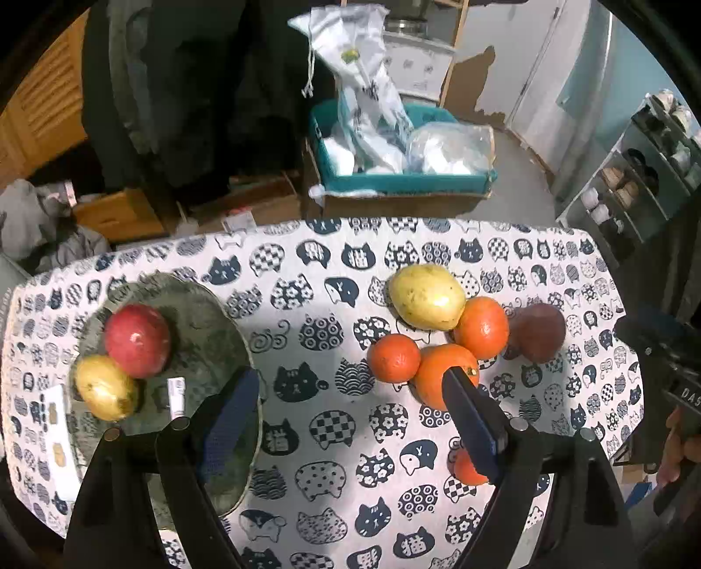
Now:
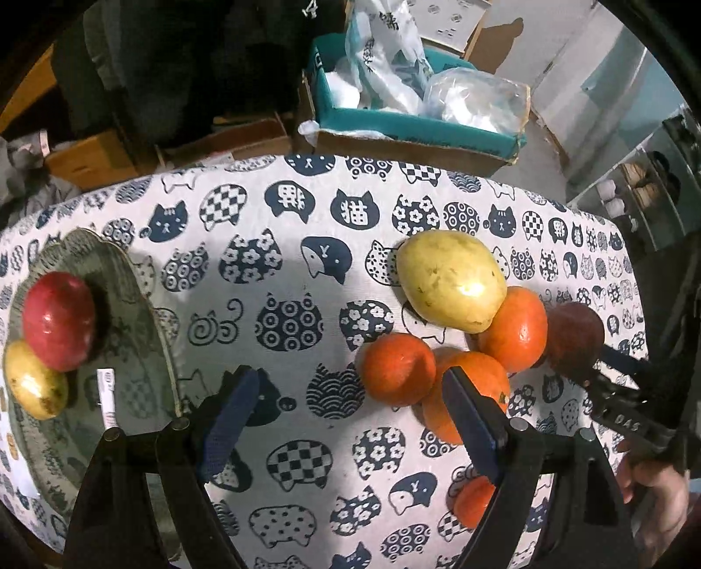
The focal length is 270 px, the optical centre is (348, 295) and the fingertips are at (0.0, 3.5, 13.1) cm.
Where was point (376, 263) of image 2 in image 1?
[375, 292]
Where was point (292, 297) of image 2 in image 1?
[322, 316]
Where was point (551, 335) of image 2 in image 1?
[518, 331]
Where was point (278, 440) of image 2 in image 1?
[317, 410]
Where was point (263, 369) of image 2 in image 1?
[306, 362]
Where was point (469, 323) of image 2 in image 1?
[439, 323]
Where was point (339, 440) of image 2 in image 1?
[359, 411]
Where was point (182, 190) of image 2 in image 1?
[233, 247]
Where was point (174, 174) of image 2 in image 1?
[224, 235]
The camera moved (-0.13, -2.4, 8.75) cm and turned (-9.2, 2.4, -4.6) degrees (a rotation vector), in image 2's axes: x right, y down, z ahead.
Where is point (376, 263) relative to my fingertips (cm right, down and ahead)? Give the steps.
In image 1: (375, 292)
Lens distortion: small
Without the rotation = (375, 292) rotated by (9.2, -2.4, 4.6) degrees = (366, 250)
Parallax in y = 250 - 263 = -13 px
Pixels from centre = 250 - 295 = -45 px
Depth = (focal length × move down - pixels from centre × move ahead) / parallax = (270 × (-2.4) - (-45) × 8.75) / (-13) = (-648 - (-393.75)) / (-13) = -254.25 / (-13) = 19.6 cm
Right of the camera = (x - centre x) × depth / focal length = (376 - 348) × 19.6 / 270 = 2.0 cm
Down from the camera = (y - centre y) × depth / focal length = (263 - 295) × 19.6 / 270 = -2.3 cm
Offset = (right, down, depth) - fingertips = (2.0, -2.3, 19.6) - (0.0, 3.5, 13.1) = (2.0, -5.8, 6.5) cm
Would the fingertips close on that exact spot? no
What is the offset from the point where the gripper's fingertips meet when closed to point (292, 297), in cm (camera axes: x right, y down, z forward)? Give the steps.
In image 1: (322, 316)
Lens distortion: small
Without the rotation = (322, 316) rotated by (9.2, -2.4, 4.6) degrees = (311, 270)
Parallax in y = 270 - 297 = -27 px
Pixels from centre = 270 - 295 = -25 px
Depth = (focal length × move down - pixels from centre × move ahead) / parallax = (270 × (-2.4) - (-25) × 8.75) / (-27) = (-648 - (-218.75)) / (-27) = -429.25 / (-27) = 15.9 cm
Right of the camera = (x - centre x) × depth / focal length = (292 - 348) × 15.9 / 270 = -3.3 cm
Down from the camera = (y - centre y) × depth / focal length = (297 - 295) × 15.9 / 270 = 0.1 cm
Offset = (right, down, depth) - fingertips = (-3.3, 0.1, 15.9) - (0.0, 3.5, 13.1) = (-3.3, -3.4, 2.8) cm
Would the fingertips close on that exact spot? no
